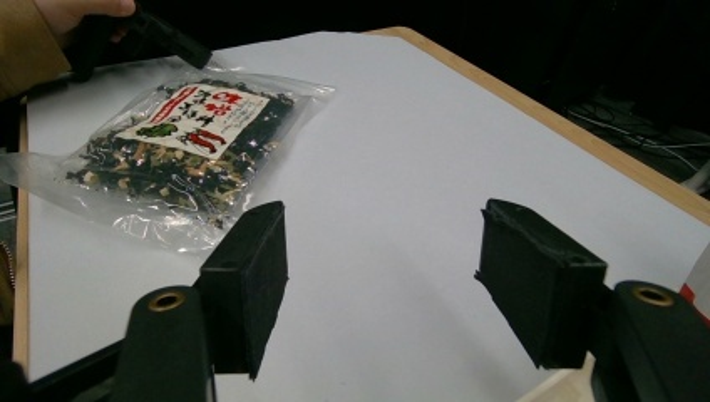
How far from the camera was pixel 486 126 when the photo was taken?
42.0 centimetres

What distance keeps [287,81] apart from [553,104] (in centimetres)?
156.6

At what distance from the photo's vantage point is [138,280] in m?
0.250

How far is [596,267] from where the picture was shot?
6.8 centimetres

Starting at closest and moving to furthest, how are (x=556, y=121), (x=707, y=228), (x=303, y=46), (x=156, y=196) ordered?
1. (x=156, y=196)
2. (x=707, y=228)
3. (x=556, y=121)
4. (x=303, y=46)

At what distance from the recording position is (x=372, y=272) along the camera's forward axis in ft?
0.880

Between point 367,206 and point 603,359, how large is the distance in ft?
0.829

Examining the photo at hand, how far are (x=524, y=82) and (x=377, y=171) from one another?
1416 mm

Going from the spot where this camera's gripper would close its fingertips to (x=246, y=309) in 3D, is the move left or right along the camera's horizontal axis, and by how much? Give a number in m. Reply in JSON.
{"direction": "left", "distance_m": 0.029}

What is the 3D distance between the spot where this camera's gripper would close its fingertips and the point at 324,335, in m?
0.146

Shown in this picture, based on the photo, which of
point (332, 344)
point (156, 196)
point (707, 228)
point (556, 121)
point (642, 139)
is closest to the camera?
point (332, 344)

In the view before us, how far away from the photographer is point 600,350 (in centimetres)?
6.8

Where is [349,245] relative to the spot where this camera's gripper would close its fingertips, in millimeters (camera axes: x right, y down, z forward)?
(-13, 28, 172)

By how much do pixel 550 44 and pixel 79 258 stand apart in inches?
61.94

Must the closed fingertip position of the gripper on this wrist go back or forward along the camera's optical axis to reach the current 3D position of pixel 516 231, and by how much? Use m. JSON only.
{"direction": "back", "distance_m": 0.029}

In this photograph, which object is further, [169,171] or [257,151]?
[257,151]

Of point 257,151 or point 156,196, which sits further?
point 257,151

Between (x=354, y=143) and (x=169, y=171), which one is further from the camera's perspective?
(x=354, y=143)

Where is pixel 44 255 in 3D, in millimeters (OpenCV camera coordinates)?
(-224, 39, 261)

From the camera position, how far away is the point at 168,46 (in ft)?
1.357

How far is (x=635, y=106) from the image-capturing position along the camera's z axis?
5.988 ft

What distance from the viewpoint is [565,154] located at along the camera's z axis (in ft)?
1.282

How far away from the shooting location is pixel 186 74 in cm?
43.4

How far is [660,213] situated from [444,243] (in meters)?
0.218

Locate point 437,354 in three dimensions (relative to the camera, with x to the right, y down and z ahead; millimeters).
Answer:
(52, 96, 228)

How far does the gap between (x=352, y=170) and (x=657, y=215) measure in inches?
11.20

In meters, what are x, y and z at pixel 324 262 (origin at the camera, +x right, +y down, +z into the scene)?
(-0.023, 0.046, 0.272)
